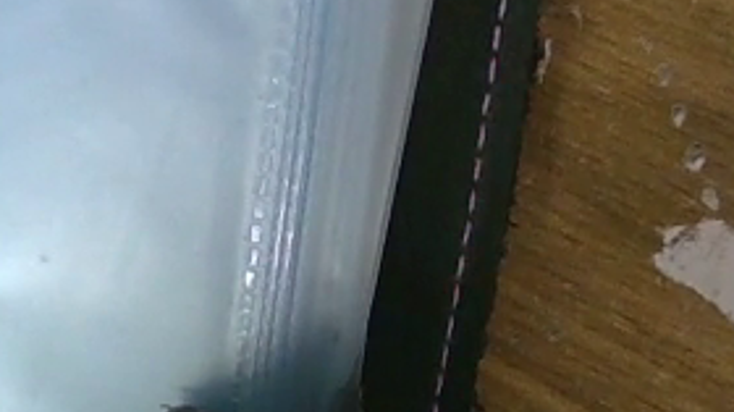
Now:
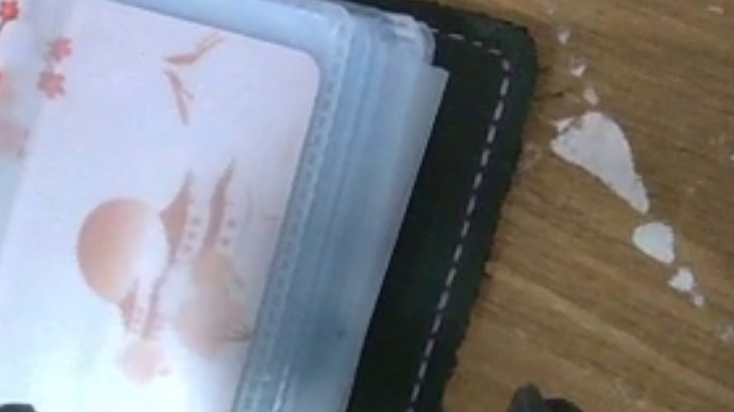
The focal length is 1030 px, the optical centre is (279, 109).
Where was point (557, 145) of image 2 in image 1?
[661, 260]
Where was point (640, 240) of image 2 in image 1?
out of view
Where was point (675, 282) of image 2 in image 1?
out of view
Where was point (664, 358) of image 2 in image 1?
out of view
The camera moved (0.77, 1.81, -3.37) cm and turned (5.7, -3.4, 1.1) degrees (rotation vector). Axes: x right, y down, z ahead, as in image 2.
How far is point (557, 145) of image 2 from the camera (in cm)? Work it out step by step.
Match in image 1: (661, 260)
Lens distortion: small
Corrected for the turn = (661, 260) rotated by (-5.7, 3.4, -1.1) degrees = (745, 363)
Parallax in y = 363 - 145 = 218 px
Pixels from centre = 363 - 109 = 254 px
Depth = (focal length × move down - pixels from centre × move ahead) / parallax = (1030 × 1.81 - 254 × (-3.37)) / 218 = (1864.3 - (-855.98)) / 218 = 2720.28 / 218 = 12.5 cm
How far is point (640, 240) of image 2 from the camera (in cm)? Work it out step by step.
Match in image 1: out of view, so can't triangulate
Depth ≈ 12.1 cm
